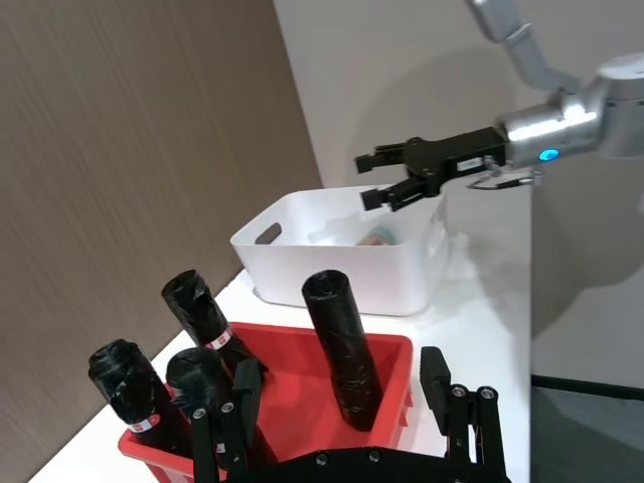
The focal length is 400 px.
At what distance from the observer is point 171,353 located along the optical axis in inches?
23.12

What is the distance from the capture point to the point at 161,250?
1.979 ft

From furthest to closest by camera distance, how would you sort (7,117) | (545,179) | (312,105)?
(312,105)
(545,179)
(7,117)

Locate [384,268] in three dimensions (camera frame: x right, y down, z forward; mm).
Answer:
(75, 39, 493)

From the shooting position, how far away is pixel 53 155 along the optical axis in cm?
46.9

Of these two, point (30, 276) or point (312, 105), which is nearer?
point (30, 276)

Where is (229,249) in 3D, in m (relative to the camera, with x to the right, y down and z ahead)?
(-0.176, 0.022, 0.737)

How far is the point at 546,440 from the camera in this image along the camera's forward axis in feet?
3.30

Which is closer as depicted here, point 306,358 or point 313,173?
point 306,358

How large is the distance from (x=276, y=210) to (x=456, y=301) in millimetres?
341

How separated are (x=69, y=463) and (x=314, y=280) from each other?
373 mm

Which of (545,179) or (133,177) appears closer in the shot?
(133,177)

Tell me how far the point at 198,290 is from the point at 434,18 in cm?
71.0

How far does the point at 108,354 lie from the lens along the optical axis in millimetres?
325

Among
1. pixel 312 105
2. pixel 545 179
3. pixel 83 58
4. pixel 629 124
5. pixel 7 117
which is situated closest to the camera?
pixel 629 124

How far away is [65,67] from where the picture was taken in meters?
0.48

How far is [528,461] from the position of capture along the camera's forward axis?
1.096ft

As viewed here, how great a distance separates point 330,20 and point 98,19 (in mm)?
493

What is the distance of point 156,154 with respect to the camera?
1.966 feet

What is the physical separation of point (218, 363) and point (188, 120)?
489 millimetres

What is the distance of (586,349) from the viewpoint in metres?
1.01

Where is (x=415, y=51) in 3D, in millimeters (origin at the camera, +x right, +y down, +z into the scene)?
(189, -387, 824)

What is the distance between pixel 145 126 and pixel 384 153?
0.37m
